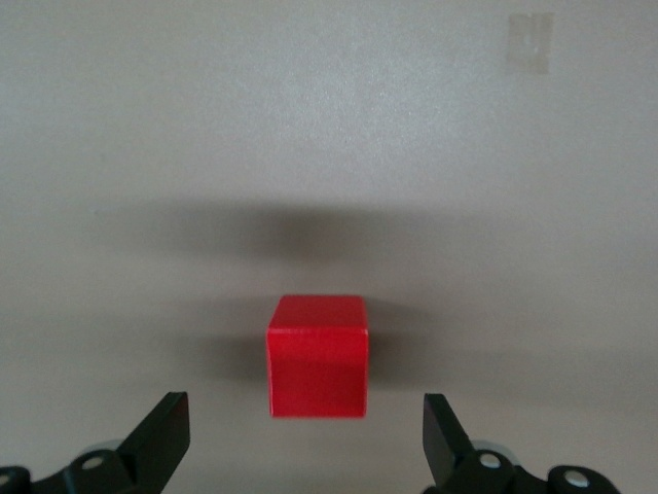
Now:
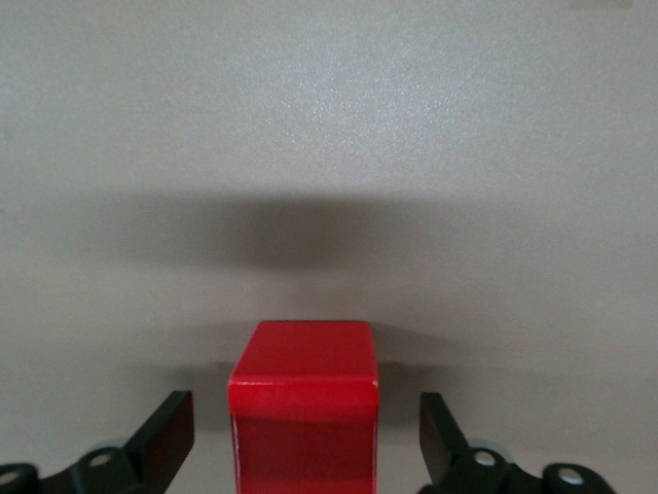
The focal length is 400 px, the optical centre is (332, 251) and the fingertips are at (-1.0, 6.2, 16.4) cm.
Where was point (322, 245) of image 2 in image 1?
[329, 240]
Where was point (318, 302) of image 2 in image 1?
[326, 281]
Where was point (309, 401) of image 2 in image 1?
[321, 345]
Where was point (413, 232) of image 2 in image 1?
[396, 230]
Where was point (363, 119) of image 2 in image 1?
[359, 149]
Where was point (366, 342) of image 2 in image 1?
[361, 307]
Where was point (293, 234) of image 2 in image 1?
[308, 232]
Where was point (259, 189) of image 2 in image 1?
[284, 199]
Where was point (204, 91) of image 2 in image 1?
[245, 127]
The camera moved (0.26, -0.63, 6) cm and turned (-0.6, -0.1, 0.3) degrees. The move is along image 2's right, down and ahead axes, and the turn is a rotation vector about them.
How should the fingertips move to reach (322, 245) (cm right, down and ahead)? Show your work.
Same point in image 1: (329, 240)
Lens distortion: small
Corrected for the turn = (329, 240) rotated by (0.6, 0.1, -0.3) degrees = (330, 236)
Parallax in y = 236 - 245 = -9 px, too small to triangulate
Depth: about 16.8 cm
Right of the camera = (x - centre x) * depth / focal length = (322 - 332) * 16.8 / 400 = -0.4 cm
Down from the camera = (y - centre y) * depth / focal length = (245 - 251) * 16.8 / 400 = -0.3 cm
From the fingertips = (right, down, depth) - fingertips = (-0.4, -0.3, 16.8) - (-1.0, 6.2, 16.4) = (0.6, -6.5, 0.4) cm
If I closed now, would that point be between the fingertips? no
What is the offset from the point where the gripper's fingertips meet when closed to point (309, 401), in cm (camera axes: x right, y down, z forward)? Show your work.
Same point in image 1: (321, 345)
Lens distortion: small
Corrected for the turn = (321, 345) rotated by (0.6, 0.1, -0.3) degrees = (322, 341)
Parallax in y = 341 - 401 = -60 px
Pixels from centre = 341 - 251 = 90 px
Depth = (focal length * move down - pixels from centre * move ahead) / parallax = (400 * (-0.63) - 90 * 6) / (-60) = (-252 - 540) / (-60) = -792 / (-60) = 13.2 cm
Right of the camera = (x - centre x) * depth / focal length = (309 - 332) * 13.2 / 400 = -0.8 cm
Down from the camera = (y - centre y) * depth / focal length = (401 - 251) * 13.2 / 400 = 5.0 cm
From the fingertips = (right, down, depth) - fingertips = (-0.8, 5.0, 13.2) - (-1.0, 6.2, 16.4) = (0.2, -1.2, -3.2) cm
If I closed now, would that point be between the fingertips? maybe
